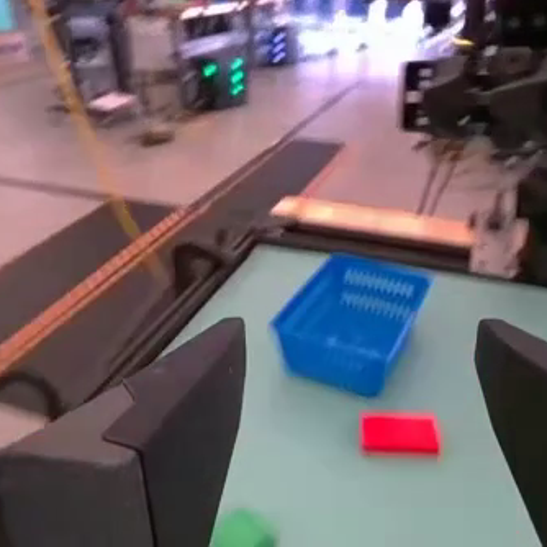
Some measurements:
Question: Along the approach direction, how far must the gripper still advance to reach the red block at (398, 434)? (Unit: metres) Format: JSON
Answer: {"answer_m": 0.248}

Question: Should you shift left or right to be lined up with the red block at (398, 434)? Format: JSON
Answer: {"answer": "right"}

